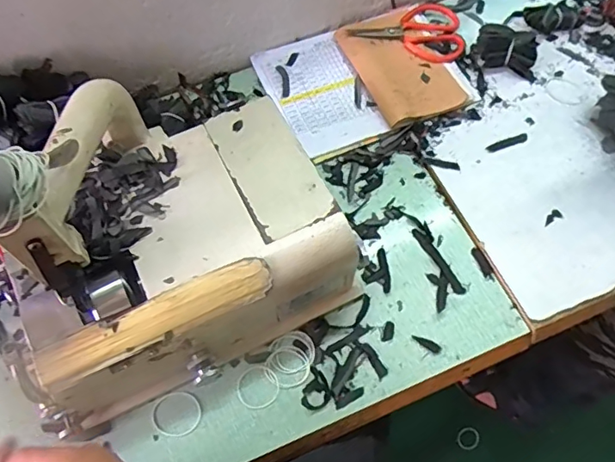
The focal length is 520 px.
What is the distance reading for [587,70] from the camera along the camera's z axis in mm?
836

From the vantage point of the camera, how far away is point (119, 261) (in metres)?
0.519

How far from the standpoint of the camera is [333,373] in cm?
62.4

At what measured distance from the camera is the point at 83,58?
66.7 cm

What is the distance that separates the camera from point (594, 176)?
2.464 feet

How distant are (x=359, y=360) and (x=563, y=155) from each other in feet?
1.382

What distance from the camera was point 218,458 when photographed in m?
0.578

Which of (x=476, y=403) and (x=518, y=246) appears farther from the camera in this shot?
(x=476, y=403)

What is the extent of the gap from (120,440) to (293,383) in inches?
8.05

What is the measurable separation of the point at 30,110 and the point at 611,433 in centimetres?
137.7

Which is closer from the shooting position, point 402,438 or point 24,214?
point 24,214

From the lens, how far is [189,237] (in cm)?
53.5

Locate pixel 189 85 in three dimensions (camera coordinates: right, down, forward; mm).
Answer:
(-182, -225, 794)

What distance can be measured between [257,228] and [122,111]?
0.183 m

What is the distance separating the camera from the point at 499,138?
771 millimetres

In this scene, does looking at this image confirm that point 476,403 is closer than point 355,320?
No

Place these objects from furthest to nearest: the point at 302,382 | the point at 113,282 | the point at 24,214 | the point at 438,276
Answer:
the point at 438,276, the point at 302,382, the point at 113,282, the point at 24,214

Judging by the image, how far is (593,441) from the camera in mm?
1268

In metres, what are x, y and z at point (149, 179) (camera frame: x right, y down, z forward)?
(-0.172, -0.056, 0.558)

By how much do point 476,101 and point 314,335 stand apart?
0.433m

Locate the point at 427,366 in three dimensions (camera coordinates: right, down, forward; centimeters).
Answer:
(14.1, 16.1, 63.3)

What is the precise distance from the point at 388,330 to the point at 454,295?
98 mm

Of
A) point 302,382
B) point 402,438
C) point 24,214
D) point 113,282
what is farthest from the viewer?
point 402,438
